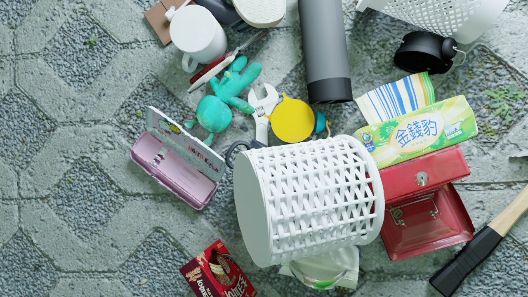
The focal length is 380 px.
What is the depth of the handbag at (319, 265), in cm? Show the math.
Endpoints: (277, 267), (358, 265)
Physical size ≈ 14.4 cm
Apparent size = √((358 - 277)² + (267 - 265)²) = 81 px
Depth = focal length × physical size / apparent size = 380 × 14.4 / 81 = 67.6 cm
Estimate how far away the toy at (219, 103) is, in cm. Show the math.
Endpoints: (187, 128), (260, 64)
Physical size ≈ 19.4 cm
Apparent size = √((260 - 187)² + (128 - 64)²) = 97 px
Depth = focal length × physical size / apparent size = 380 × 19.4 / 97 = 76.0 cm
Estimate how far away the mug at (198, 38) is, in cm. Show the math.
Endpoints: (186, 5), (209, 63)
Physical size ≈ 12.6 cm
Apparent size = √((209 - 186)² + (63 - 5)²) = 62 px
Depth = focal length × physical size / apparent size = 380 × 12.6 / 62 = 77.2 cm
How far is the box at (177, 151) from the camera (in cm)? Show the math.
Endpoints: (142, 133), (216, 189)
Physical size ≈ 19.1 cm
Apparent size = √((216 - 142)² + (189 - 133)²) = 93 px
Depth = focal length × physical size / apparent size = 380 × 19.1 / 93 = 78.0 cm
